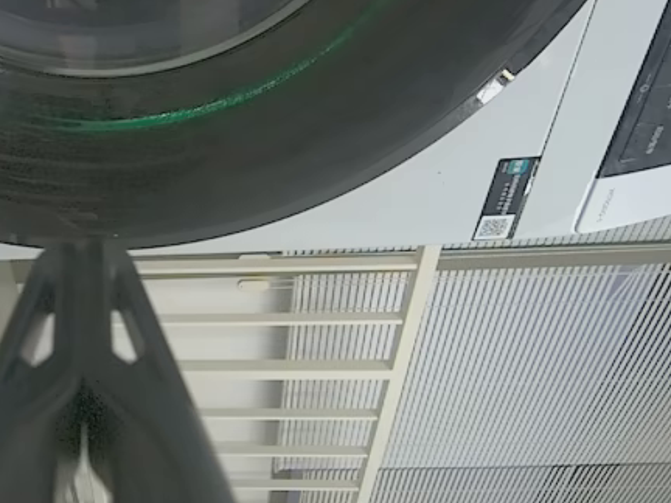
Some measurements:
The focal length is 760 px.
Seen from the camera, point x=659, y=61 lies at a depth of 0.46 meters.
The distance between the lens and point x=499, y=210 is 0.51 meters.
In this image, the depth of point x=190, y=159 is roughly 0.38 meters.
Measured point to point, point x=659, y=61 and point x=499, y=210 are 0.12 meters apart.
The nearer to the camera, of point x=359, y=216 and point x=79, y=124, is point x=79, y=124.
